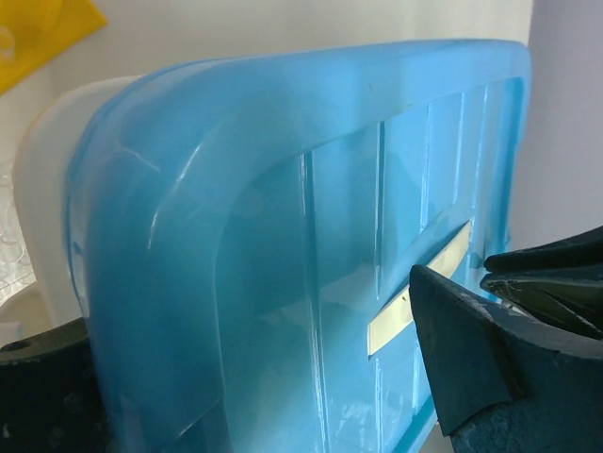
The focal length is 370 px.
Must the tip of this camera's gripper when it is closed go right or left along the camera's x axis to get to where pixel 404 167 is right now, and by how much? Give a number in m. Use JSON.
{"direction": "right", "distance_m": 0.043}

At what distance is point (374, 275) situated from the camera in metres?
0.154

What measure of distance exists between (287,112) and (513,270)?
255mm

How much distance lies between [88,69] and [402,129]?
246 millimetres

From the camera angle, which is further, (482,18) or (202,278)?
(482,18)

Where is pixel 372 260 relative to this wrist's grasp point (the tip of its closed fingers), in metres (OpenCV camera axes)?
(0.029, -0.005, 0.001)

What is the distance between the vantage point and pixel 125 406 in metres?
0.077

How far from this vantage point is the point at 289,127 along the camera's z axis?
9.5 centimetres

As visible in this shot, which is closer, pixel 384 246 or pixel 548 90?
pixel 384 246

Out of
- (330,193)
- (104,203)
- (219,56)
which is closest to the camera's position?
(104,203)

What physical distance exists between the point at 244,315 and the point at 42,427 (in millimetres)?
47

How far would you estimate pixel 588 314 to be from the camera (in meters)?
0.246

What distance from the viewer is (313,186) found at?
110mm

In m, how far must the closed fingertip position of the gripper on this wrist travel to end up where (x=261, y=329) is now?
0.047

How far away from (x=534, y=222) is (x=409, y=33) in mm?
503

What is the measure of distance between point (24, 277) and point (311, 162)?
27.6 centimetres

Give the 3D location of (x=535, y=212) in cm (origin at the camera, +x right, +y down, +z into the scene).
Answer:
(46.4, -2.6, 74.0)

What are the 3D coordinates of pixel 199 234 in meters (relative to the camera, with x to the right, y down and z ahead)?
(-0.023, 0.002, 0.079)

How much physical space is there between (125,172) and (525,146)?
2.677ft

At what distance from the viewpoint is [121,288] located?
72mm

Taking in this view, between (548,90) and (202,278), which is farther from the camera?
(548,90)

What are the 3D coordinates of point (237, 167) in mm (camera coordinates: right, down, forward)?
(-16, -13, 84)

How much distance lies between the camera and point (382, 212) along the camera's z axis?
5.83 inches

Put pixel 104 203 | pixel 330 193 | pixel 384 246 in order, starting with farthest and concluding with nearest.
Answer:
pixel 384 246, pixel 330 193, pixel 104 203

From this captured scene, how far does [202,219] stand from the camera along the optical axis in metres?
0.079

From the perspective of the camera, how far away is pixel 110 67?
0.276m

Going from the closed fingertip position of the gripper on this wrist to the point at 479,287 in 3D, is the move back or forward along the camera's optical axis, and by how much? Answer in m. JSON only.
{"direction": "forward", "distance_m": 0.147}
